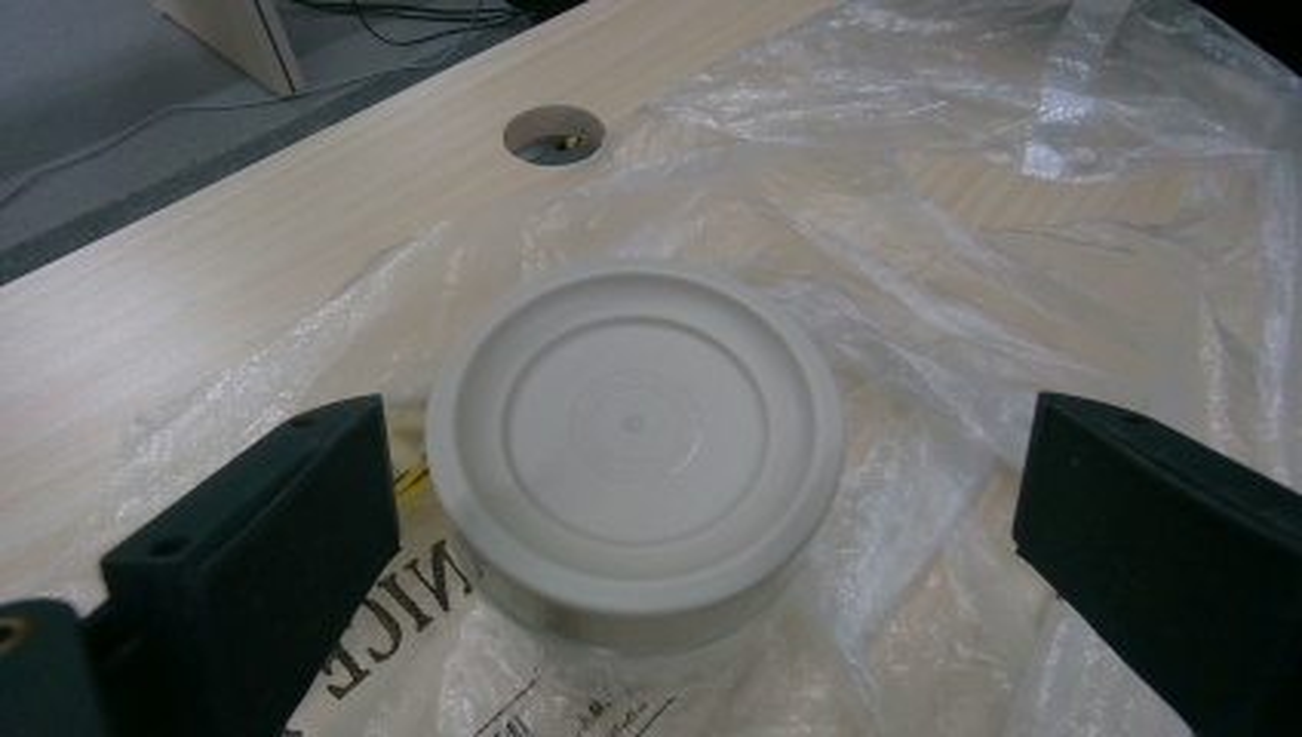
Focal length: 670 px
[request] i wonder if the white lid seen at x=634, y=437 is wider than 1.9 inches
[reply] yes
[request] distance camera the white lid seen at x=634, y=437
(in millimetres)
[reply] It's 130 millimetres away.
